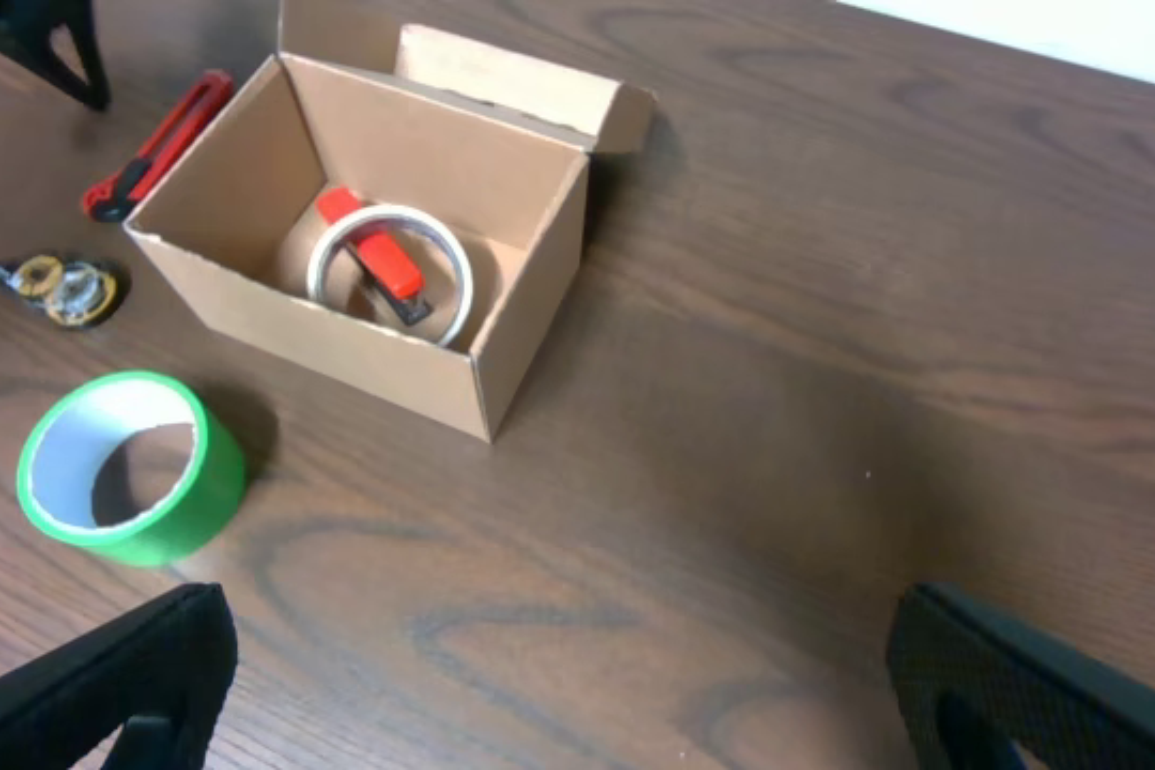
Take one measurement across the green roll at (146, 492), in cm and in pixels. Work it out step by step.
Physical size ≈ 10.0 cm
Endpoints: (58, 404), (200, 546)
Apparent size = sqrt((200 - 58)^2 + (546 - 404)^2) = 201 px
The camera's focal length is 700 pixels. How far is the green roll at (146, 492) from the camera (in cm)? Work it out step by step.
Distance = focal length * physical size / apparent size = 700 * 10.0 / 201 = 34.8 cm
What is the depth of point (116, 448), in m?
0.387
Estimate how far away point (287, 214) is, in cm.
44.6
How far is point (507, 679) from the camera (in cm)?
33.7
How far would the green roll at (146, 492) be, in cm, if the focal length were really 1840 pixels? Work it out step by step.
Distance = focal length * physical size / apparent size = 1840 * 10.0 / 201 = 91.5 cm
